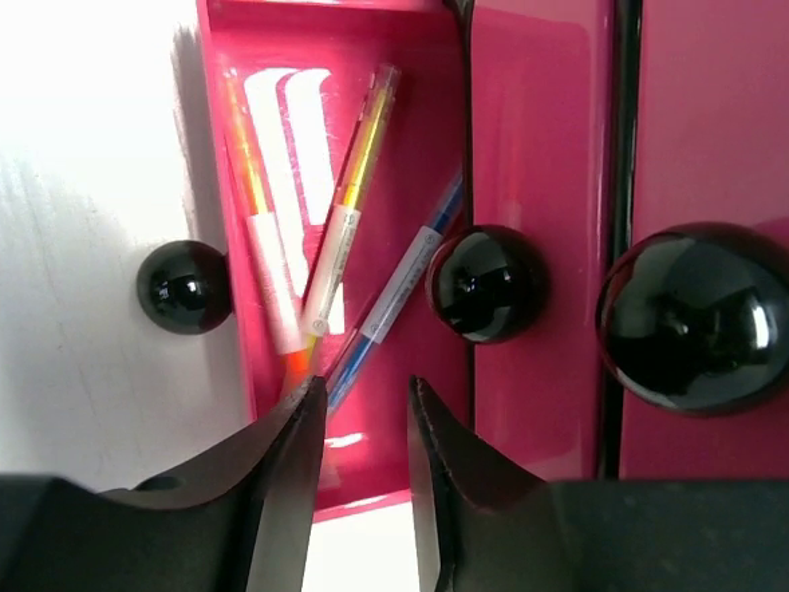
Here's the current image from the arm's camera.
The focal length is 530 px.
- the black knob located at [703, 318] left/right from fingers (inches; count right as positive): 2.0
